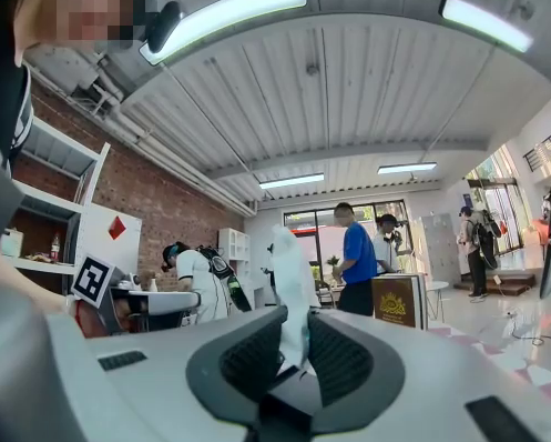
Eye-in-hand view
Input: pixel 389,137 or pixel 432,207 nearer to camera
Output: pixel 389,137
Input: Could you estimate how far pixel 183,111 is from the camera in meters?
Output: 1.88 m
Input: What distance separates pixel 317,179 from the camera in meters?
Output: 2.99 m
Input: Could you tell me how far apart pixel 389,137 and pixel 153,202 really are in meters?
Output: 3.93 m
Input: How far away from the viewer does pixel 153,202 sit in meters?
Output: 2.29 m
Input: Say whether pixel 450,257 is located less than 1 m from the camera that shot this.
Output: no
